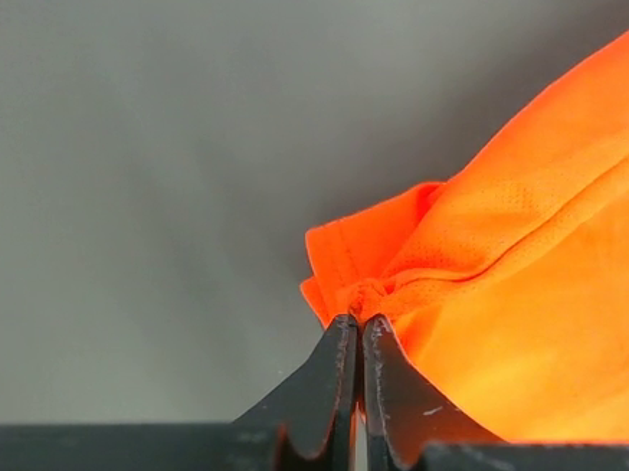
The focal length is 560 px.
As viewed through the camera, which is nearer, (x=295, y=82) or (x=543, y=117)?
(x=543, y=117)

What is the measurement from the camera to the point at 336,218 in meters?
0.245

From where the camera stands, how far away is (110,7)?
0.822 ft

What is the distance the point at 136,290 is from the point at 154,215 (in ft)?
0.115

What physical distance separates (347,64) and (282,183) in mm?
58

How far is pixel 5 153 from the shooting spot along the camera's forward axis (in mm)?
261

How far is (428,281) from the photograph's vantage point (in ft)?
0.519

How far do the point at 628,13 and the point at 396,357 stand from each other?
200 mm

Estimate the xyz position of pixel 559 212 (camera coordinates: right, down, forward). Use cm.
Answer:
(7.6, -0.7, 16.9)

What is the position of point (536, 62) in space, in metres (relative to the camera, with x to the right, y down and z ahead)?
(0.093, -0.072, 0.231)

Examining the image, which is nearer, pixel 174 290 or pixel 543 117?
pixel 543 117

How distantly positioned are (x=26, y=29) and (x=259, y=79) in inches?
4.12

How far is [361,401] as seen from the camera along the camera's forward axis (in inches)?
4.23

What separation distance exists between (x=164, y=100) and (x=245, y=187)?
0.051 meters

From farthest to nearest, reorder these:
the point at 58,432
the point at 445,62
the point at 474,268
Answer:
the point at 445,62, the point at 474,268, the point at 58,432

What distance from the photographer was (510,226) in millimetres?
164

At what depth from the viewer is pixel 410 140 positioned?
239 millimetres

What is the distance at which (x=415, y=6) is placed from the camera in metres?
0.236

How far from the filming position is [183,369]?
0.258 meters

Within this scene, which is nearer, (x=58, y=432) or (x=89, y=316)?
(x=58, y=432)

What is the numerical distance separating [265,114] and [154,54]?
0.054 m

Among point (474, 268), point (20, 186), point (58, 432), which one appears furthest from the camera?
point (20, 186)

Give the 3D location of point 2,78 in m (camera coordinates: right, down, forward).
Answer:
(-0.137, -0.069, 0.258)
